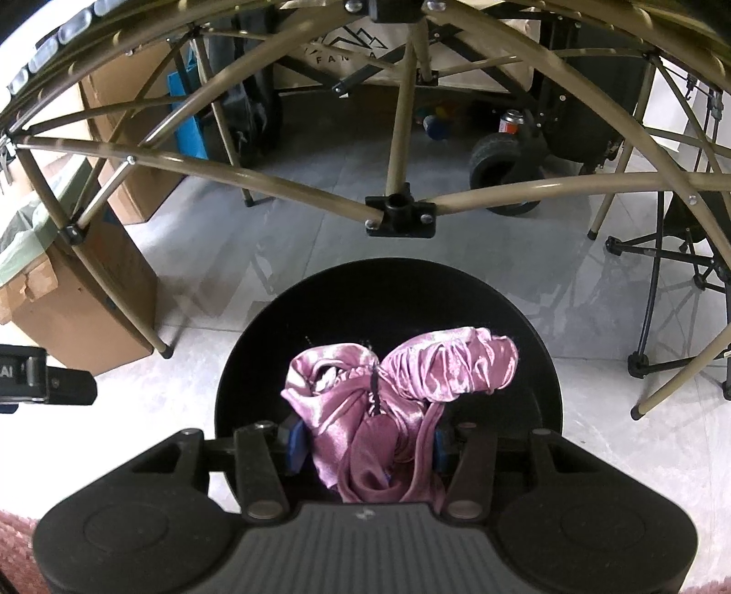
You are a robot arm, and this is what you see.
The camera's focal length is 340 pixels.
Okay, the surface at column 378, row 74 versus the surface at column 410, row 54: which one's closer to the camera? surface at column 410, row 54
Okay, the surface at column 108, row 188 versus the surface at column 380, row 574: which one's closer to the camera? surface at column 380, row 574
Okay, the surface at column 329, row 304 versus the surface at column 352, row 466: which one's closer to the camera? surface at column 352, row 466
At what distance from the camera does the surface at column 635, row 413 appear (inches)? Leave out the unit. 16.2
